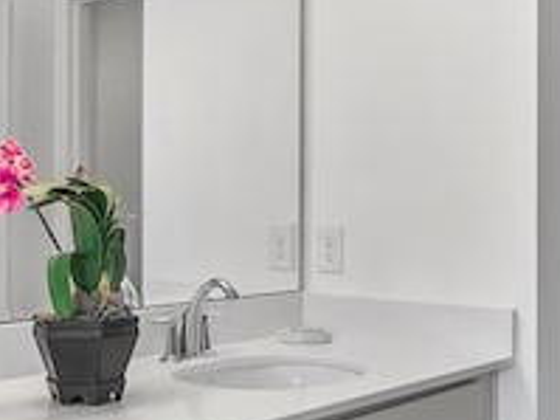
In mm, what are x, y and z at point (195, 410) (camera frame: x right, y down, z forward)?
(-132, 309, 1488)

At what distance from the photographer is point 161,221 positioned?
2.18 m

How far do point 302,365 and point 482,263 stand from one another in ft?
1.48

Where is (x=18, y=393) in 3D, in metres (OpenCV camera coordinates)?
(-0.44, 0.31, 1.57)

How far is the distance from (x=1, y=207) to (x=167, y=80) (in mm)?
765

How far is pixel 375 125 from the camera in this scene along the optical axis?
2352mm

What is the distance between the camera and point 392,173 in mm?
2321

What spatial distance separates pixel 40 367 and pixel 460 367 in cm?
80

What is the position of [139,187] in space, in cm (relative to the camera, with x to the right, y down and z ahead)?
(-31, -5, 213)

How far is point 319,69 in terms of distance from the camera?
8.03 ft

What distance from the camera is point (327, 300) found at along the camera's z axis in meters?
2.40

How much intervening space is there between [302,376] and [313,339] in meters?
0.15

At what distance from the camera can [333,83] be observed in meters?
2.42

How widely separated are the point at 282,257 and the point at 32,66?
0.85 metres

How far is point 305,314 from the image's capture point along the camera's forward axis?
2.44 meters

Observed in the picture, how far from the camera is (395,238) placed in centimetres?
231

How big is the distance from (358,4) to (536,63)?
0.48 m

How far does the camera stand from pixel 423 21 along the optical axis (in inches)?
89.4
